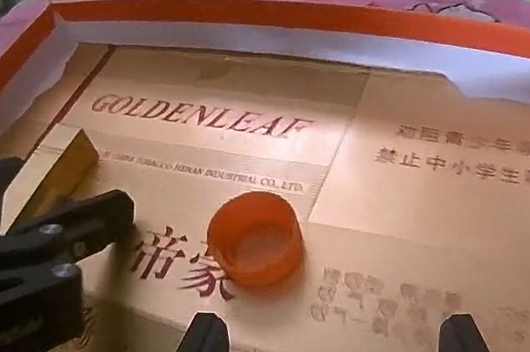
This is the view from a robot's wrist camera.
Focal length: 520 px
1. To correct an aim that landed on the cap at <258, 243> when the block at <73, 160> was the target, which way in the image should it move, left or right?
left
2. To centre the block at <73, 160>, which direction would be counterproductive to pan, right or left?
right
